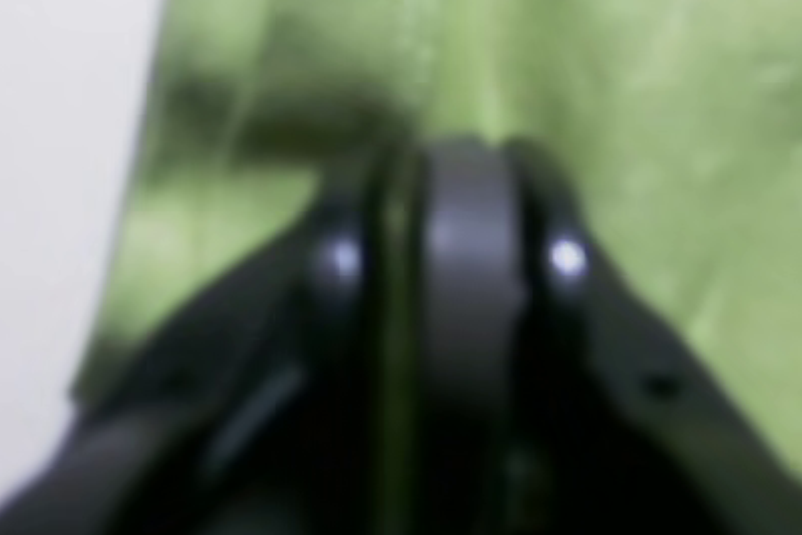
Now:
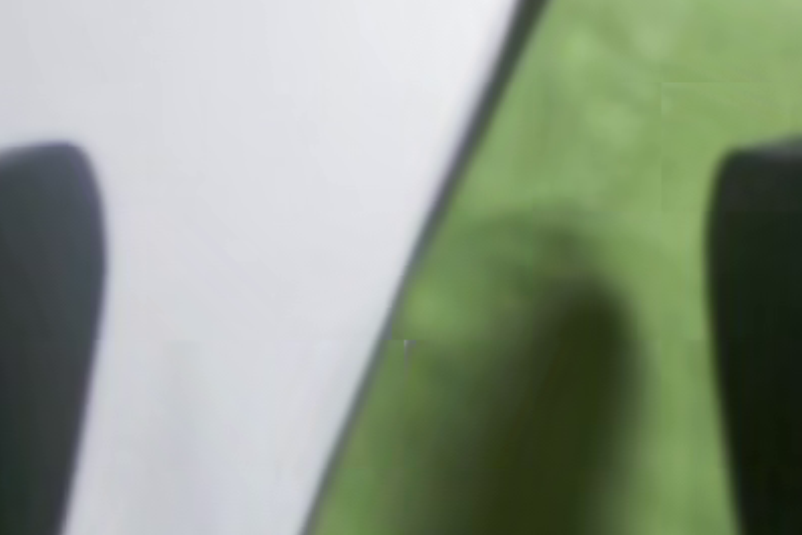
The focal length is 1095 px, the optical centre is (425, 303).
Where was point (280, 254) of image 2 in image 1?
out of view
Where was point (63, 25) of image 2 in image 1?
out of view
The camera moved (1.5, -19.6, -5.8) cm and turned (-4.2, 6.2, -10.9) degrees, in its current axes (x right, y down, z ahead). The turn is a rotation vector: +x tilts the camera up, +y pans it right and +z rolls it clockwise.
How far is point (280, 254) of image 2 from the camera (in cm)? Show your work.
In image 1: out of view, so can't triangulate
Depth ≈ 14.4 cm
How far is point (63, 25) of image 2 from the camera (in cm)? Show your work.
In image 1: out of view, so can't triangulate
Depth ≈ 14.2 cm
